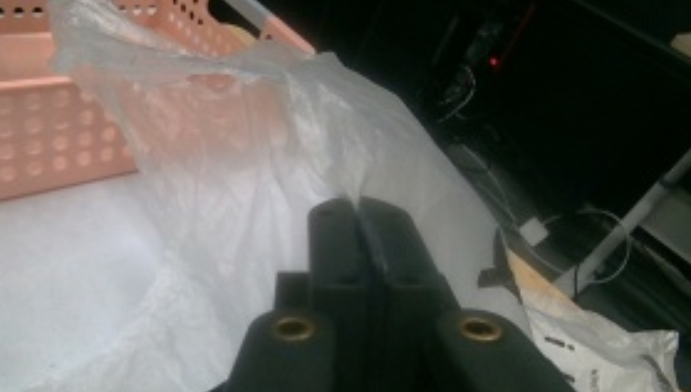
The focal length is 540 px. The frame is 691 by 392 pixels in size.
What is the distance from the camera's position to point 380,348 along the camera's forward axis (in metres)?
0.08

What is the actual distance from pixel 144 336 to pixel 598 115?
166.2 cm

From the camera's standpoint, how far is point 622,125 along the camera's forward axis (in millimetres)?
1574

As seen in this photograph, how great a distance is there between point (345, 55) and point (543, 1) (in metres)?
0.59

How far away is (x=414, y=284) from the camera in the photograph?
8.1 centimetres

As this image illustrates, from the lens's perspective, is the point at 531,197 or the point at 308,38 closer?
the point at 308,38

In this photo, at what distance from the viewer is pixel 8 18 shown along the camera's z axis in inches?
16.82

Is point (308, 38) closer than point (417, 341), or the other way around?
point (417, 341)

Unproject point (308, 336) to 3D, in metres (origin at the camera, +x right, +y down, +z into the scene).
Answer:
(-0.005, 0.018, 0.069)

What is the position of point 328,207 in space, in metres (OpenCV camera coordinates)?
(-0.004, 0.003, 0.117)

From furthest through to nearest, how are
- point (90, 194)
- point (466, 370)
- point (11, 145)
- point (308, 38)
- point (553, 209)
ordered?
point (553, 209)
point (308, 38)
point (90, 194)
point (11, 145)
point (466, 370)

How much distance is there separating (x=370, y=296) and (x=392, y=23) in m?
1.44

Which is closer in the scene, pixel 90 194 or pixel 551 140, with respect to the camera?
pixel 90 194

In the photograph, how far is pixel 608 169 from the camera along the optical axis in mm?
1606

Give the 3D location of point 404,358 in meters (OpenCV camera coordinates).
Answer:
(0.009, 0.024, 0.079)

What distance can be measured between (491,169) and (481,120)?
8.31 inches

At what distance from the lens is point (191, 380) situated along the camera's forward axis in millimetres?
260

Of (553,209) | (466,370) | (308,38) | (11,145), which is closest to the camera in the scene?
(466,370)

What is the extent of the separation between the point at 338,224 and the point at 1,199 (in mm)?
284

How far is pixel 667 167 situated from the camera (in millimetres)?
1441

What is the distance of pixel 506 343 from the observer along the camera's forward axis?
6.9cm

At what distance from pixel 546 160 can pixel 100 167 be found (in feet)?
5.66

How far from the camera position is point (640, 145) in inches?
59.80
